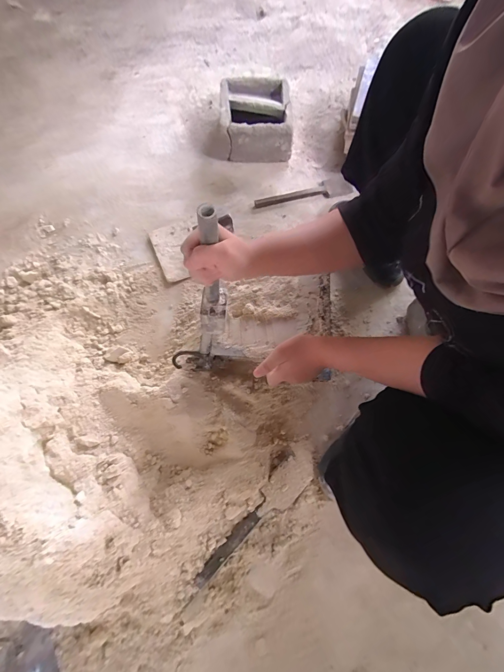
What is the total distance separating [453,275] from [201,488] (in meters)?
0.51

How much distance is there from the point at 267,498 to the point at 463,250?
51.9 cm

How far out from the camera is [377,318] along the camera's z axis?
69.6 cm

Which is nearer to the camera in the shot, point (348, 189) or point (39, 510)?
point (39, 510)

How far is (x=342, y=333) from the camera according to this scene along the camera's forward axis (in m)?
0.68

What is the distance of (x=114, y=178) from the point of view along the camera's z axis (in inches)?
32.09

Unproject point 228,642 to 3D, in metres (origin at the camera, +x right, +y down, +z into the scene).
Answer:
(-0.039, 0.519, 0.500)

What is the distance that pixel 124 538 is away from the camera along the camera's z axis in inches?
18.13

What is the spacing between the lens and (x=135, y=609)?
1.601ft

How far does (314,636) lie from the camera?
50.5cm

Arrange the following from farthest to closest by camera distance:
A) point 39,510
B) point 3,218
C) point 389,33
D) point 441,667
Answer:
point 389,33
point 3,218
point 441,667
point 39,510

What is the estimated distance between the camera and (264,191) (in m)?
0.83

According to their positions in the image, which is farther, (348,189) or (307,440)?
(348,189)

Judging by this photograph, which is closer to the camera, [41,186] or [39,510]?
[39,510]

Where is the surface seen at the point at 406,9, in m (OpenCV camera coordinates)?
(0.598, -1.260, 1.138)

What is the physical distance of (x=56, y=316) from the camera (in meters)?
0.64

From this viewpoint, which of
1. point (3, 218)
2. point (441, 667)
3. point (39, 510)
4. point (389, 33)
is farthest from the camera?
point (389, 33)

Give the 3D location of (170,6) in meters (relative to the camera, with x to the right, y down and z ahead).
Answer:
(-0.322, -1.307, 1.171)

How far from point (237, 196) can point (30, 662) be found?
103.9cm

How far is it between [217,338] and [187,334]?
145 millimetres

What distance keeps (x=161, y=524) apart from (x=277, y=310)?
0.42 meters

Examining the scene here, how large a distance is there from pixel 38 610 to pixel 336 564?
1.541 feet

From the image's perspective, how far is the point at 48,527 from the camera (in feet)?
1.32
